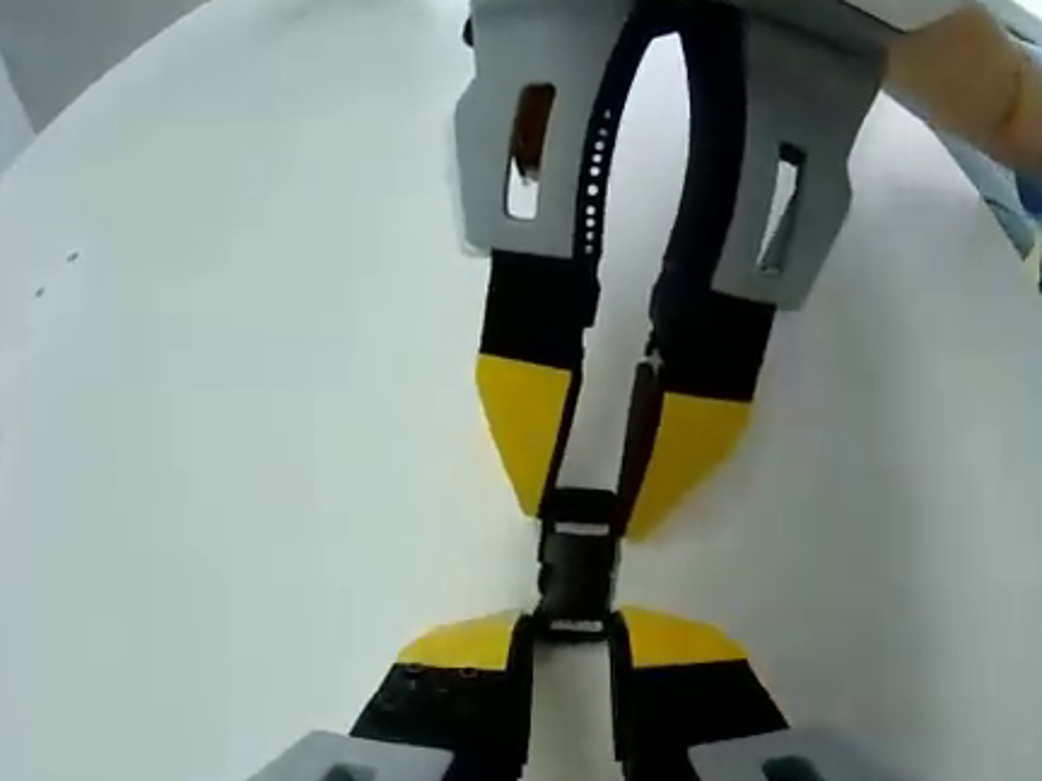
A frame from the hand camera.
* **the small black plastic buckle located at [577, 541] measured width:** 2.0 cm
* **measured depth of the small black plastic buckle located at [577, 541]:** 12.4 cm
